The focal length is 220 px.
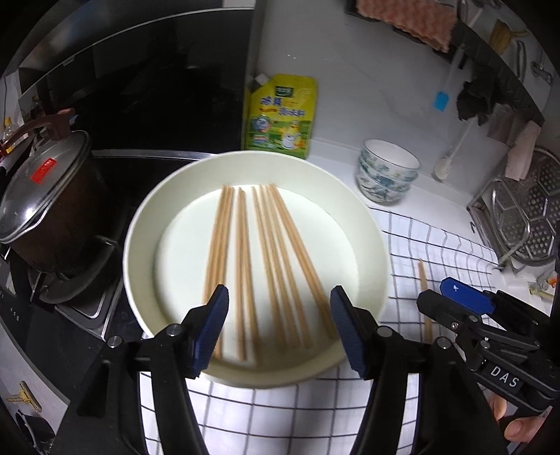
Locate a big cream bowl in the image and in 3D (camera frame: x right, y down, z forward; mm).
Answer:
(364,224), at (109, -13, 262)

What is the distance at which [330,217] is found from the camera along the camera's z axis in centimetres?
31.3

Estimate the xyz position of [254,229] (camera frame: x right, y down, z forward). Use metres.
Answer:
(-0.033, -0.007, 0.280)

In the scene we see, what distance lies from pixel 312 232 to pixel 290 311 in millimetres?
116

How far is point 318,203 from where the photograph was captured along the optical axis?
321 millimetres

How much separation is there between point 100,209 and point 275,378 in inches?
11.24

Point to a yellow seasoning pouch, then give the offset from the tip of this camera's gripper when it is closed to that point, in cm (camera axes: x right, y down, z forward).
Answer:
(282, 115), offset (0.5, -26.5, 23.9)

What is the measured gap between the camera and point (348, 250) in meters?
0.28

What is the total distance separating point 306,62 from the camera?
29.7cm

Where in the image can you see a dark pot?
(46, 195)

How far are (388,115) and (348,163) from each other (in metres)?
0.15

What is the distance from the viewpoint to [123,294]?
0.22 m

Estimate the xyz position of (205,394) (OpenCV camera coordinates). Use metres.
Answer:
(-0.079, 0.171, 0.171)

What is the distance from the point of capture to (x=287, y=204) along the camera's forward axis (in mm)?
315

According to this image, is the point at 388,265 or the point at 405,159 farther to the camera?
the point at 405,159

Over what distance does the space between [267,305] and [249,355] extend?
6.0cm

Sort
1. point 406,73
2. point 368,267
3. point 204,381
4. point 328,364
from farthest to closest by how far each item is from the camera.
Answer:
point 406,73
point 368,267
point 204,381
point 328,364

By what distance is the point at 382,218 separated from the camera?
0.34 meters

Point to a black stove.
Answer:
(104, 182)

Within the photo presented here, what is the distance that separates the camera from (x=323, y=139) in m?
0.43

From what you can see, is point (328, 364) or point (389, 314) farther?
point (389, 314)

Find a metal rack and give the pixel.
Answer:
(521, 220)
